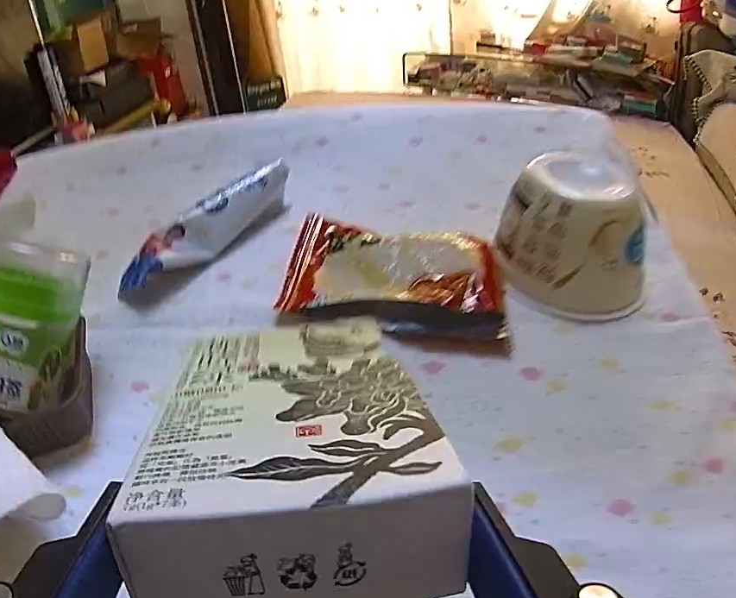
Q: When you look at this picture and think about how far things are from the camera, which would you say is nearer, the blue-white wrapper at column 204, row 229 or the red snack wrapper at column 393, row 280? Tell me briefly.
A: Going with the red snack wrapper.
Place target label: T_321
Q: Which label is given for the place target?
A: The place target is labelled T_321.
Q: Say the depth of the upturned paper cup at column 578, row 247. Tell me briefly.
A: Somewhere near 22.7 cm.
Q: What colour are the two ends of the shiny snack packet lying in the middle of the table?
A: The ends of the packet are red.
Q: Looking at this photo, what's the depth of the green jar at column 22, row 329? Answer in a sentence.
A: That's 17.4 cm.
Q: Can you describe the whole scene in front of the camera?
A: Several packaged items sit on a table covered with a pale, spotted cloth, including a printed box at the gripper, two wrappers, an upside-down cup and a green-labelled container. Behind the table is a cluttered room with a bright curtain and piles of belongings.
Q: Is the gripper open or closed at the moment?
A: Open, around a box
